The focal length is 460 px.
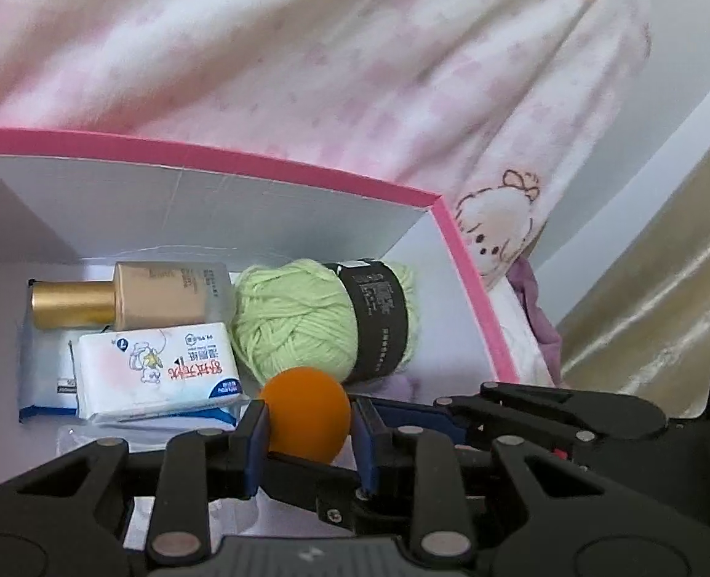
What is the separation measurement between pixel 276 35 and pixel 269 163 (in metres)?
0.068

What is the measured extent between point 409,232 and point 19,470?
276 millimetres

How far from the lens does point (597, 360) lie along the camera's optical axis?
64.6 cm

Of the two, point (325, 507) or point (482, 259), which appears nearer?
point (325, 507)

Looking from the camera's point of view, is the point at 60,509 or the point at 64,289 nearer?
the point at 60,509

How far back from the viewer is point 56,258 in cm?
23.2

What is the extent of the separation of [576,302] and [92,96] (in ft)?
2.975

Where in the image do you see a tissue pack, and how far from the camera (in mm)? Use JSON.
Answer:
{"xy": [160, 376], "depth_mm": 204}

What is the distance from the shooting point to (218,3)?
18.0cm

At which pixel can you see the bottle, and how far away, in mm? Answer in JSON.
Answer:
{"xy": [130, 297], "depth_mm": 211}

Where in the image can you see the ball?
(306, 414)

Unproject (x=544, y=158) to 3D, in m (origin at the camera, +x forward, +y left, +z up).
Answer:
(0.338, -0.153, 0.104)

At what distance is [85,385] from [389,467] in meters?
0.158

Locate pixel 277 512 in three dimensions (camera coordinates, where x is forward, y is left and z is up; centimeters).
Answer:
(22.2, 3.9, -11.9)

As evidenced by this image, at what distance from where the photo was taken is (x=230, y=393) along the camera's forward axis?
8.54 inches

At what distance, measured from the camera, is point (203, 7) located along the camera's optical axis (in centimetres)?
17.8

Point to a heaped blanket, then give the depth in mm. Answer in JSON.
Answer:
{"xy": [303, 48], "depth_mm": 220}

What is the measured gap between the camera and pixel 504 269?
1.334 feet

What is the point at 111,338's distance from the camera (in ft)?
0.658

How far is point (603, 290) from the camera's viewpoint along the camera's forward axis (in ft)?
2.222

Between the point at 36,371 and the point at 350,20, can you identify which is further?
the point at 350,20
